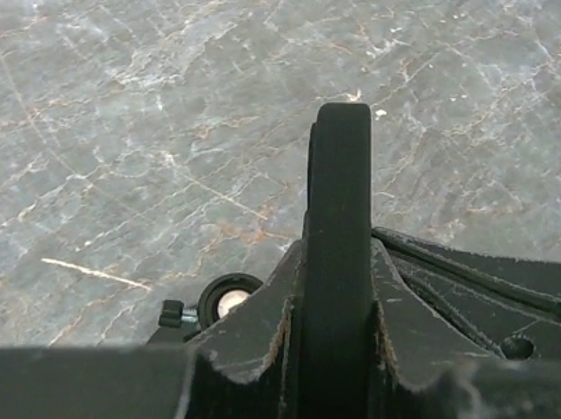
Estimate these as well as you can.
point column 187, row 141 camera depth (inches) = 15.3
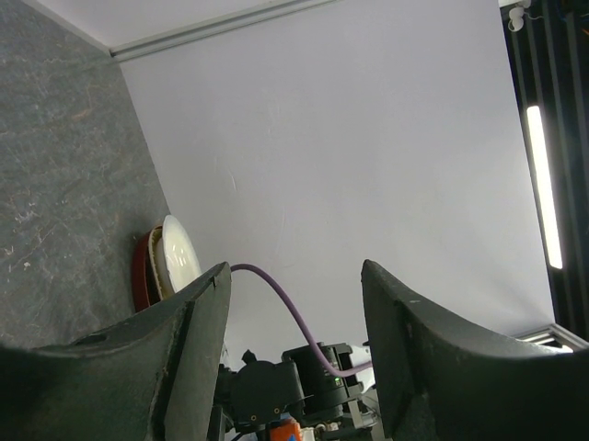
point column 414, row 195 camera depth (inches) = 36.9
